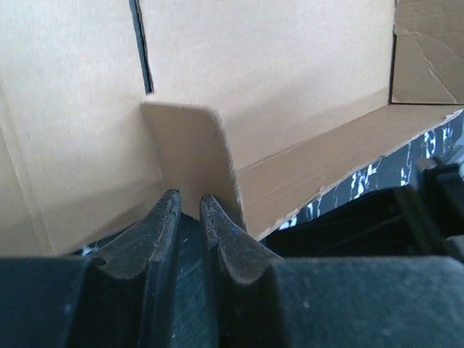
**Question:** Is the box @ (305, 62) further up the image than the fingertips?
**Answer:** Yes.

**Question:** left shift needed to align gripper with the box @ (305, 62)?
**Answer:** No.

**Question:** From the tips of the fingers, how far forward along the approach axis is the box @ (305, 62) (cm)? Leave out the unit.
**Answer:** 11.6

